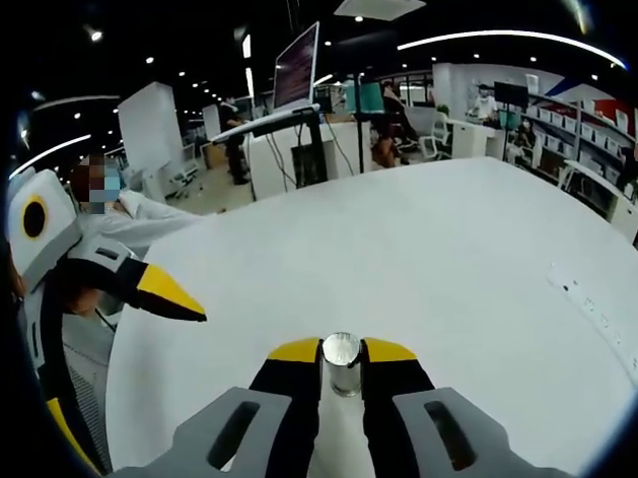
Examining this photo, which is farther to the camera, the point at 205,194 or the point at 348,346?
the point at 205,194

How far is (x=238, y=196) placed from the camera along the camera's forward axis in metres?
2.645

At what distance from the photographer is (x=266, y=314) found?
198 millimetres

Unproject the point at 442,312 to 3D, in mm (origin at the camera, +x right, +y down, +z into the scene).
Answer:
(113, 67, 166)

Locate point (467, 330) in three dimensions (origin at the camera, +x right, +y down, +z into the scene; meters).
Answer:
(0.129, 0.080, 0.143)

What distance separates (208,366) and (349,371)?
135mm

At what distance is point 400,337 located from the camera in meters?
0.156

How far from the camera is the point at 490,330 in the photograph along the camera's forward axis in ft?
0.441

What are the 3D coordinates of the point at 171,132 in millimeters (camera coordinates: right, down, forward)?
(-2685, -1927, 2854)

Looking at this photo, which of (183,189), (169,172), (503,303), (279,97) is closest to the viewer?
(503,303)

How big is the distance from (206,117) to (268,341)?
530.0 cm

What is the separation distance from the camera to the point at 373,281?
21.4 centimetres

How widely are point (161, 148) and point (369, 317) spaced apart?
154.56 inches

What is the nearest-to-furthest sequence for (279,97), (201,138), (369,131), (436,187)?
(436,187)
(279,97)
(369,131)
(201,138)

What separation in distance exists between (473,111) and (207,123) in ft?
19.129

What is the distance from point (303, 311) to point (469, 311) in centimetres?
16.1

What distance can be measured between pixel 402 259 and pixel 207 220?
0.380m

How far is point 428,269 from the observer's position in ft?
0.702

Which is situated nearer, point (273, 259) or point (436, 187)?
point (273, 259)

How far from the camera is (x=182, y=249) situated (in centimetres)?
33.1

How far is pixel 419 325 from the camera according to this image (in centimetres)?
16.2

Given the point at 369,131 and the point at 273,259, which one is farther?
the point at 369,131

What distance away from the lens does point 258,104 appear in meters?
4.065
